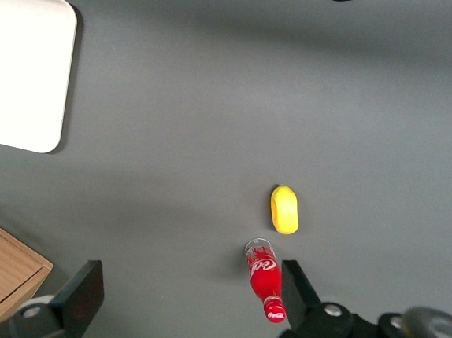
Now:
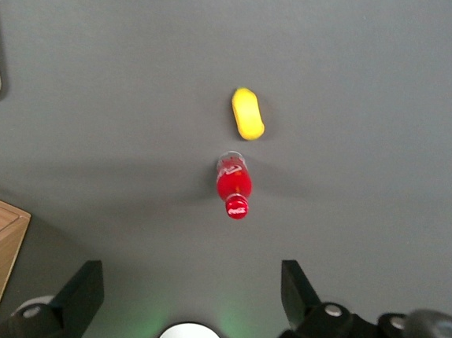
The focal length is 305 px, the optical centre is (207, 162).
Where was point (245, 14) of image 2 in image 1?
[297, 122]
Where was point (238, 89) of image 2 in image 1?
[281, 186]
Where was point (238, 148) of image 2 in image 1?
[269, 237]
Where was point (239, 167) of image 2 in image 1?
[274, 263]
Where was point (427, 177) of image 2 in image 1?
[440, 293]
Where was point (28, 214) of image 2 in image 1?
[50, 264]
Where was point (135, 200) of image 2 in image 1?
[159, 268]
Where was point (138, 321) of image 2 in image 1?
out of view
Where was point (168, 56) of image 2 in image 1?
[221, 144]
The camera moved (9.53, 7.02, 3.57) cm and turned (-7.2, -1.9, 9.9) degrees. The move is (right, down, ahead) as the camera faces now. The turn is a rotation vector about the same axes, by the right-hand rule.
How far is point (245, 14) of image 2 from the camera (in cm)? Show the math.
Match in image 1: (297, 122)
Lens distortion: small
With the camera's turn undone = (297, 122) rotated by (7.2, 1.9, -9.9) degrees = (299, 65)
Shift in x = 299 - 245 = 54 px
Pixels from centre = 299 - 207 = 92 px
Depth = (focal length · move right - pixels from centre · move ahead) / shift = (305 · 9.53 - 92 · 3.57) / 54 = (2906.65 - 328.44) / 54 = 2578.21 / 54 = 47.7 cm
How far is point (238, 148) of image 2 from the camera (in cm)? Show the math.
Match in image 1: (269, 237)
Lens distortion: small
With the camera's turn undone = (269, 237) rotated by (7.2, 1.9, -9.9) degrees = (287, 186)
Shift in x = 287 - 238 = 49 px
Pixels from centre = 287 - 207 = 80 px
Depth = (focal length · move right - pixels from centre · move ahead) / shift = (305 · 9.53 - 80 · 3.57) / 49 = (2906.65 - 285.6) / 49 = 2621.05 / 49 = 53.5 cm
